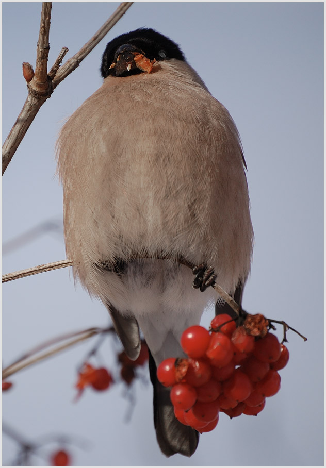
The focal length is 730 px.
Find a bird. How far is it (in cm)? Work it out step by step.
Pixel: (155, 204)
Endpoints: (143, 28), (170, 454)
Apparent size = sqrt((170 - 143)**2 + (454 - 28)**2) = 427 px
Actual size ~ 14.5 cm
Distance = focal length * actual size / apparent size = 730 * 14.5 / 427 = 24.8 cm
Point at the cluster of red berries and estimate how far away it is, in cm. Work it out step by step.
Pixel: (223, 370)
Endpoints: (173, 403), (276, 337)
Apparent size = sqrt((276 - 173)**2 + (403 - 337)**2) = 122 px
Actual size ~ 3.4 cm
Distance = focal length * actual size / apparent size = 730 * 3.4 / 122 = 20.3 cm
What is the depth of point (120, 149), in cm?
23.8
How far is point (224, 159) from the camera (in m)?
0.249
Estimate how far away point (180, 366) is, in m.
0.206
